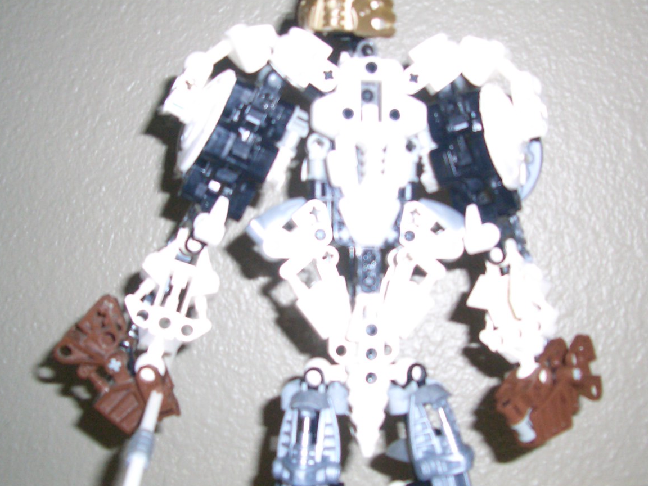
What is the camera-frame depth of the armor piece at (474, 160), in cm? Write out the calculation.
Edge pixels: (445, 87), (494, 223)
Physical span across the line of sight ≈ 5.1 cm
Apparent span = √((494 - 445)² + (223 - 87)²) = 145 px
Focal length ≈ 910 px
Distance = focal length · physical span / apparent span = 910 · 5.1 / 145 = 32.0 cm
